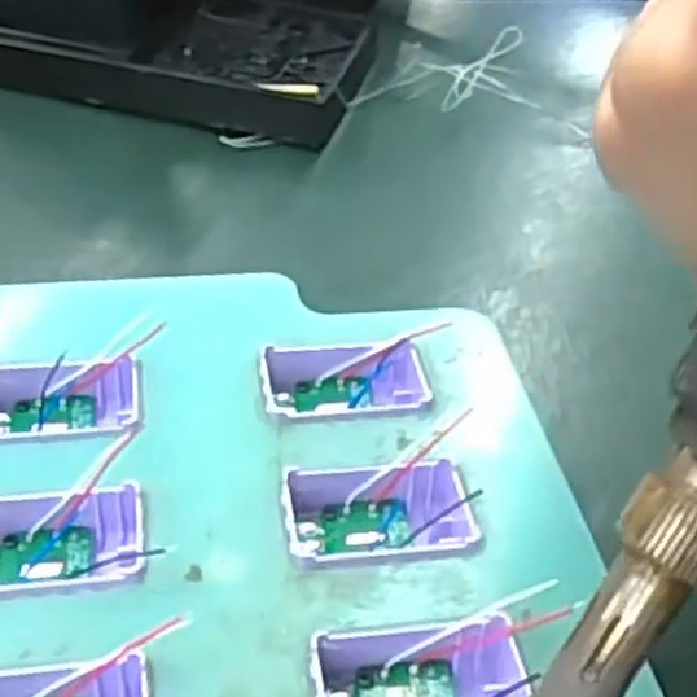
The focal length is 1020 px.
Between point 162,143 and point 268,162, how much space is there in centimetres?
3.5

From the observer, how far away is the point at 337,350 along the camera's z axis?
204 mm

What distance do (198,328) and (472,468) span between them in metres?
0.062

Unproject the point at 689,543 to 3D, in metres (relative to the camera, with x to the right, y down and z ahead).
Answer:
(0.037, 0.021, 0.114)

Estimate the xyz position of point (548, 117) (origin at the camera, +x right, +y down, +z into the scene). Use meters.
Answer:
(0.066, -0.077, 0.337)

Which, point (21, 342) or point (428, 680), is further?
point (21, 342)

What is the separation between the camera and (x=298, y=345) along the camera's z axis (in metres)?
0.205

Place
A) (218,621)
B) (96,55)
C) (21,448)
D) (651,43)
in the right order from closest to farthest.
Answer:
(651,43), (218,621), (21,448), (96,55)

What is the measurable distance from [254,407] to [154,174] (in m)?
0.142

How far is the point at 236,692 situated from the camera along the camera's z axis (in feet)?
0.488

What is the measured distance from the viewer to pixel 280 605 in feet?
0.525

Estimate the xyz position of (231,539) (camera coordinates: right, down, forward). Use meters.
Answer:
(-0.019, 0.031, 0.169)

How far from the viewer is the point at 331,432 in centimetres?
18.8

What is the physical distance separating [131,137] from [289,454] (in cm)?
17.2

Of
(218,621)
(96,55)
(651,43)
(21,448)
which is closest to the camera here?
(651,43)

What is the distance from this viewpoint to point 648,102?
0.126 meters

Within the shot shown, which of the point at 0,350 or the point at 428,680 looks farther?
the point at 0,350

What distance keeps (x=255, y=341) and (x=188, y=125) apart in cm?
13.9

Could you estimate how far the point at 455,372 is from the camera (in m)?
0.202

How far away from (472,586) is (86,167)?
203 millimetres

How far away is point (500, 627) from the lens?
0.159 meters

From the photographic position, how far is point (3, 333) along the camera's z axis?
198 mm

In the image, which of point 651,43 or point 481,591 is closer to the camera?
point 651,43
